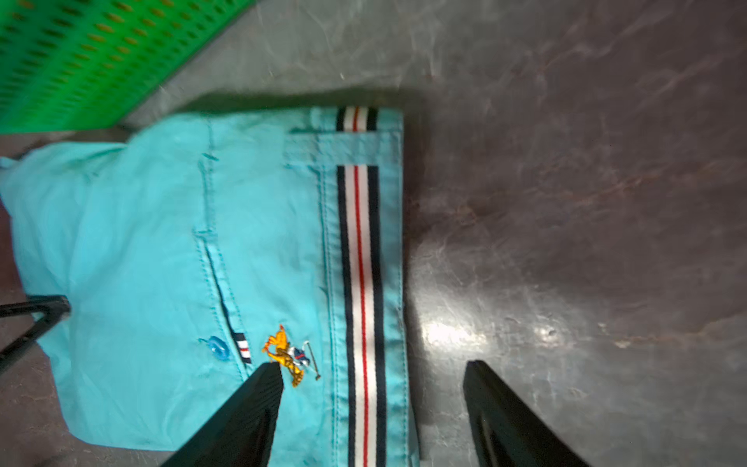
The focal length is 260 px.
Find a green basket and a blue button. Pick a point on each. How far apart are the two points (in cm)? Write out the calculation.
Green basket: at (86, 54), depth: about 14.0 cm
Blue button: at (216, 344), depth: about 17.0 cm
Difference in the image plane: about 16.5 cm
Depth difference = 17.0 - 14.0 = 3.0 cm
Distance = sqrt(difference in the image plane^2 + depth difference^2) = sqrt(16.5^2 + 3.0^2) = 16.8 cm
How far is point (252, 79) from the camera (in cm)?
16.5
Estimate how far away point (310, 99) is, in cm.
15.4
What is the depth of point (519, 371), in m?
0.138
